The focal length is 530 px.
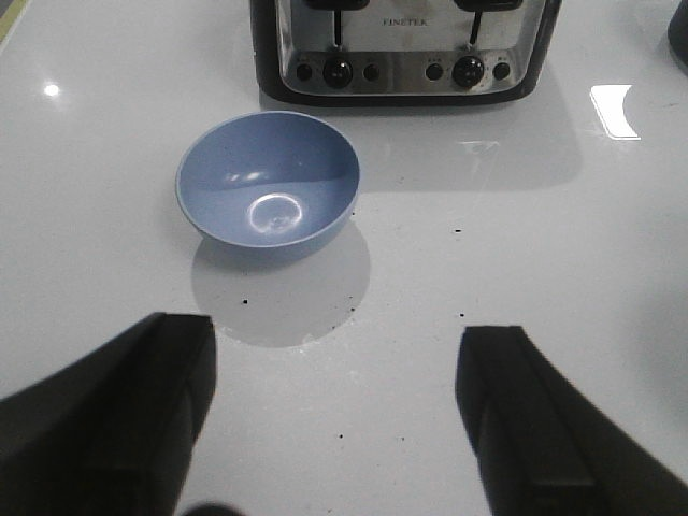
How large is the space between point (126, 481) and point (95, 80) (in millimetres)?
550

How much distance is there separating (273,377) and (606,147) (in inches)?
14.15

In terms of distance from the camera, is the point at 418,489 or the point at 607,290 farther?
the point at 607,290

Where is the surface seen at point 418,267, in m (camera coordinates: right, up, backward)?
(0.056, -0.025, -0.403)

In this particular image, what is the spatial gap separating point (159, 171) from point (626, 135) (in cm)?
42.5

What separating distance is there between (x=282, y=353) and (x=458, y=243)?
0.162 meters

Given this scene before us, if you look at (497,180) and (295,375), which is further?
(497,180)

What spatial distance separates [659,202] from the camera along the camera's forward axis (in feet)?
1.452

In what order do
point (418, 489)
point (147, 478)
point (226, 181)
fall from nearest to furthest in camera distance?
1. point (147, 478)
2. point (418, 489)
3. point (226, 181)

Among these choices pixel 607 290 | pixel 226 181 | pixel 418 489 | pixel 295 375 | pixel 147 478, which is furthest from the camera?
pixel 226 181

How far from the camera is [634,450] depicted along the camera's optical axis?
0.074 m

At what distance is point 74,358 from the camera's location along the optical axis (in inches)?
14.07

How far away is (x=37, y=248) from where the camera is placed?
1.356 feet

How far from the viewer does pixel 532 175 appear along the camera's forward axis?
46.1 centimetres

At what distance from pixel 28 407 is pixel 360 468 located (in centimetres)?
27.1

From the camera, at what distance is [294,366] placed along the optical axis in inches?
13.95

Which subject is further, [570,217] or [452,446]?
[570,217]

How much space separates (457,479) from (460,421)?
1.31 inches

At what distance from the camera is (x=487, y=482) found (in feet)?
0.298

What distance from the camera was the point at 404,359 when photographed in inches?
14.08

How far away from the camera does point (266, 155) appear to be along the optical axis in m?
0.438

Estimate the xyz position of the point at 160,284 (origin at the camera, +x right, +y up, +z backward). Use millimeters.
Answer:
(-137, -37, -393)

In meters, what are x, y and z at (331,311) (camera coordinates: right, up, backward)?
(-0.010, -0.056, -0.380)
